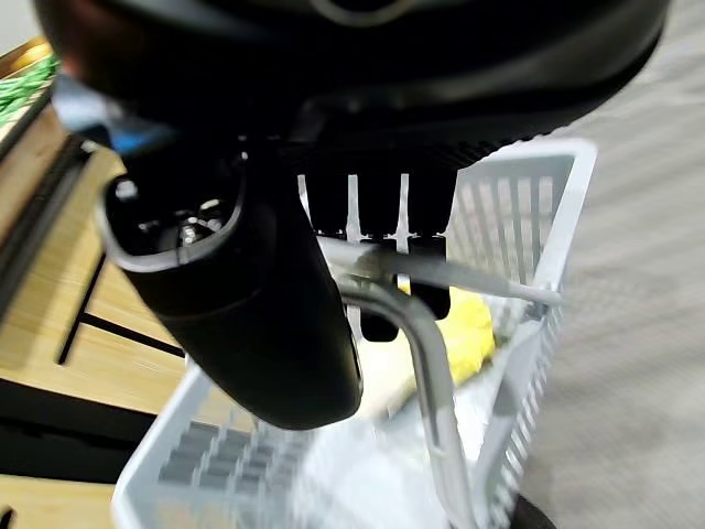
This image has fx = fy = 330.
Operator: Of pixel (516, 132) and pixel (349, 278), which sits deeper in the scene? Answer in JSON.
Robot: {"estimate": "pixel (349, 278)"}
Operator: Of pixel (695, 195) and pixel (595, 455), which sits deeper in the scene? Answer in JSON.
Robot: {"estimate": "pixel (695, 195)"}
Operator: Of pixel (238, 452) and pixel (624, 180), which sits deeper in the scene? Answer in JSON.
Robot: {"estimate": "pixel (624, 180)"}
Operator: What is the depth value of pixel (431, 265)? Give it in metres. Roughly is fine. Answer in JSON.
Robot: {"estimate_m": 0.10}
